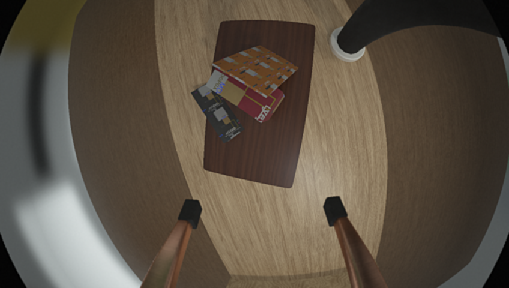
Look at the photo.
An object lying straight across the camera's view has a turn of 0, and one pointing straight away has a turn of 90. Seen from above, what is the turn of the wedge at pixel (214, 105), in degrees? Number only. 54
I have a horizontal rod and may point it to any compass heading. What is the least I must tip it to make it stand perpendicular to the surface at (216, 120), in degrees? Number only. 59
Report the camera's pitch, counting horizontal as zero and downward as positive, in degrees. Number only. 73
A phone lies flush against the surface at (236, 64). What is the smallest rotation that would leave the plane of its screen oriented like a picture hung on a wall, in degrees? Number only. 35
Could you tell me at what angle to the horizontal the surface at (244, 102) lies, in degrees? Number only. 0
